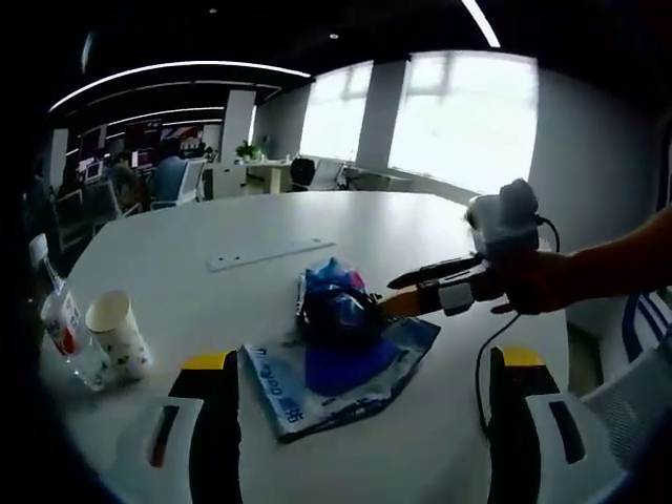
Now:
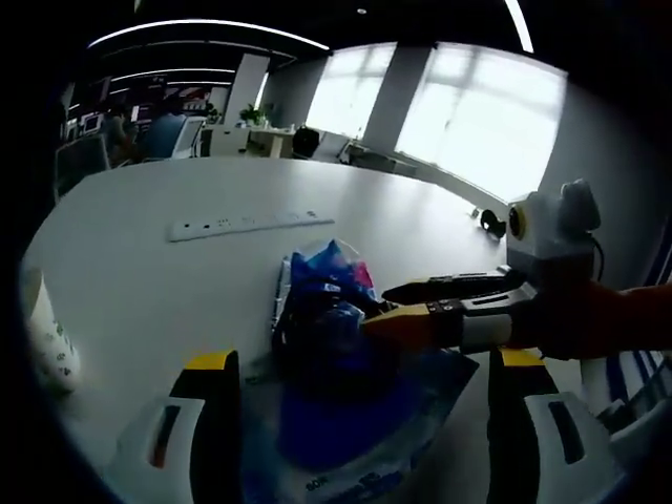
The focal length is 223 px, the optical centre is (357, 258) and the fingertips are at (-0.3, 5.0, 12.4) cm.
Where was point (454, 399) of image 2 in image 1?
[425, 351]
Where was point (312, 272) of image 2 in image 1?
[320, 280]
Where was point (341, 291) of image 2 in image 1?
[341, 288]
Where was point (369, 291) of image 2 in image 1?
[361, 289]
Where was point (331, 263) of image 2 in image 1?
[333, 273]
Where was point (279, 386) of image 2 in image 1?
[304, 347]
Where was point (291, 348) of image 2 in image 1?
[311, 324]
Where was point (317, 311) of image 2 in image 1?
[325, 299]
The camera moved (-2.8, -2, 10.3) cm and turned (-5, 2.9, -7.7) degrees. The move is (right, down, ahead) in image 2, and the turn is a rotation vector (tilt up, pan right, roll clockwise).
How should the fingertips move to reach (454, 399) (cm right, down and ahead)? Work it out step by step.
Same point in image 1: (425, 351)
Lens distortion: too large to triangulate
Depth by eye: about 14.7 cm
Right of the camera: about 8.2 cm
Down from the camera: about 11.9 cm
Offset = (right, down, depth) - fingertips = (8.2, 11.9, 14.7) - (-0.3, 5.0, 12.4) = (8.5, 6.9, 2.3) cm
Would the fingertips close on that exact spot? no
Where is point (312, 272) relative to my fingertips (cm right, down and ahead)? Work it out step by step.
Same point in image 1: (320, 280)
Lens distortion: small
Corrected for the turn = (320, 280) rotated by (5, -2.9, 7.7) degrees = (307, 255)
Shift in y = 255 - 272 = -17 px
Pixels from centre = 255 - 258 = -3 px
Depth = (focal length * move down - pixels from centre * move ahead) / shift = (223 * (-2) - (-3) * 10.3) / (-17) = (-446 - (-30.9)) / (-17) = -415.1 / (-17) = 24.4 cm
Right of the camera = (x - centre x) * depth / focal length = (312 - 357) * 24.4 / 223 = -4.9 cm
Down from the camera = (y - centre y) * depth / focal length = (272 - 258) * 24.4 / 223 = 1.5 cm
Offset = (right, down, depth) - fingertips = (-4.9, 1.5, 24.4) - (-0.3, 5.0, 12.4) = (-4.6, -3.5, 12.0) cm
Would the fingertips close on that exact spot? no
